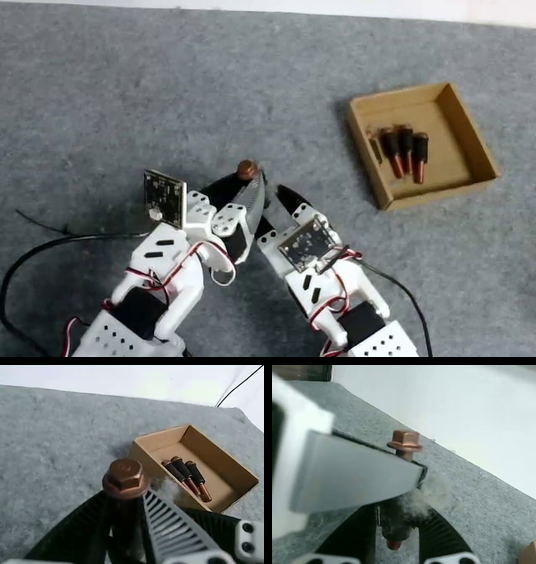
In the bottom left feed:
The camera is separated from point column 162, row 402 by fifty-six centimetres.
Seen from the camera, the box seen at column 159, row 434 lies at a depth of thirty-nine centimetres.
Between point column 154, row 432 and point column 197, row 376, the distance is thirty-two centimetres.
